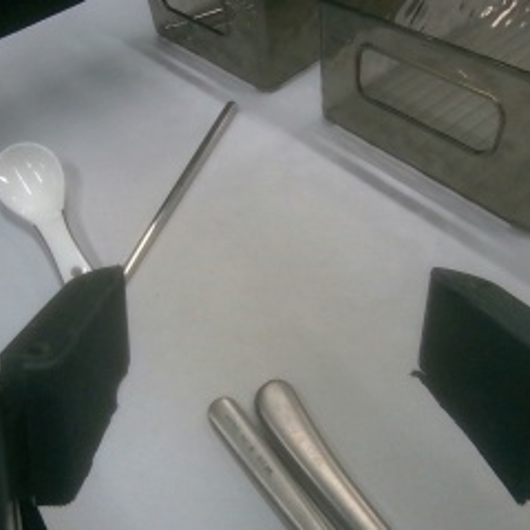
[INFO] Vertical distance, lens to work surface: 194 millimeters
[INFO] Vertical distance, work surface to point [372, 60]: 48 millimeters
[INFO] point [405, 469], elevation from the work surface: 0 millimeters
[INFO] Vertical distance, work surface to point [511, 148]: 44 millimeters
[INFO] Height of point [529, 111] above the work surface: 64 millimeters
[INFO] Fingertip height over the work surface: 100 millimeters
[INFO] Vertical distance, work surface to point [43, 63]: 0 millimeters
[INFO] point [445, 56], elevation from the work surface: 73 millimeters
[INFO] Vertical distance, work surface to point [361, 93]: 32 millimeters
